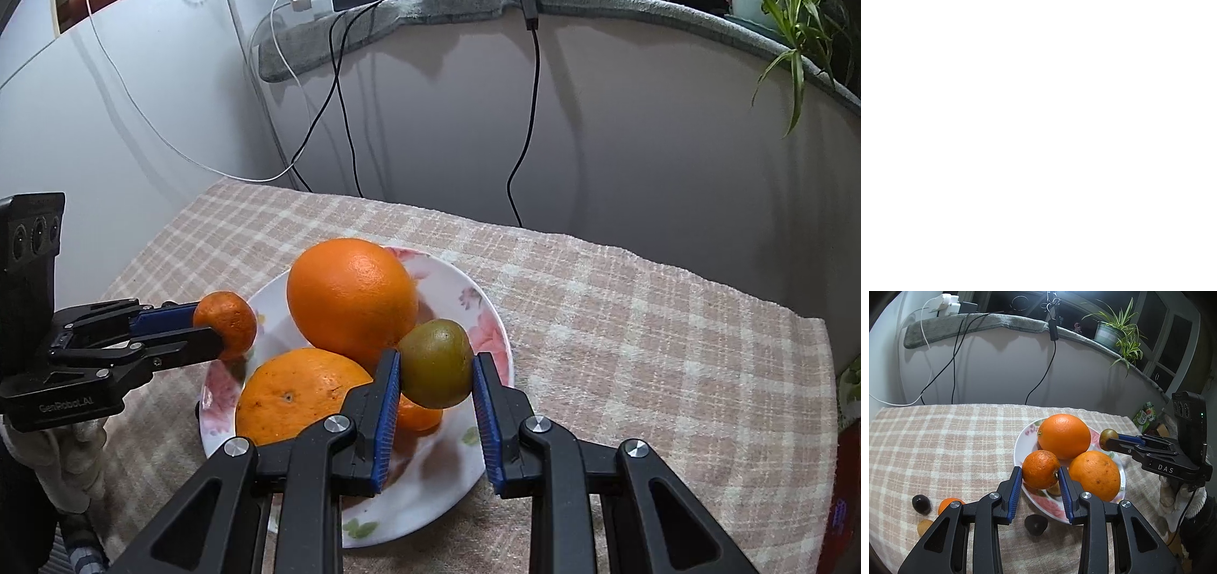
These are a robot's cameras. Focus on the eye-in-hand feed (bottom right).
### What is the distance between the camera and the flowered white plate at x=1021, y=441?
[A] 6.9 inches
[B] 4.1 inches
[A] 6.9 inches

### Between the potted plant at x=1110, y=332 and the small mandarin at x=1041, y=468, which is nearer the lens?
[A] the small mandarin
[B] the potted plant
[A] the small mandarin

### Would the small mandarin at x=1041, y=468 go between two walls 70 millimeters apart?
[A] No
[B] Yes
[B] Yes

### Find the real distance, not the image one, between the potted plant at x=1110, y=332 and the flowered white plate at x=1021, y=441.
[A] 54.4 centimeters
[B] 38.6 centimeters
[A] 54.4 centimeters

